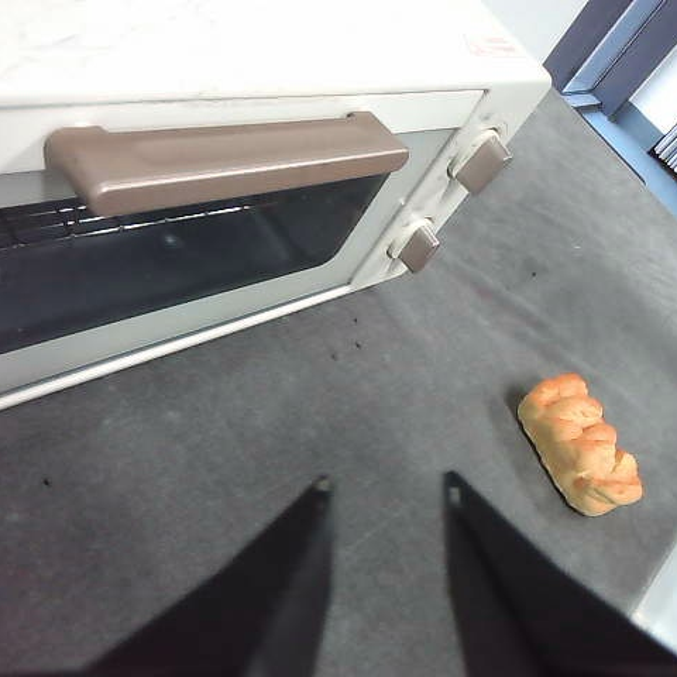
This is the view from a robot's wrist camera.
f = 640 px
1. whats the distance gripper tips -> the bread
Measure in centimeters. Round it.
roughly 36 centimeters
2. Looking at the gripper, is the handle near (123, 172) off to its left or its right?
Left, no doubt.
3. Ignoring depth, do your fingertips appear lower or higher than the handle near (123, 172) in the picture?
The fingertips are lower in the picture.
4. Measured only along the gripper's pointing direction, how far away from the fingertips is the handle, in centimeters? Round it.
Roughly 9 centimeters.
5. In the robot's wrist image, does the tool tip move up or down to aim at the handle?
Up, in the image.
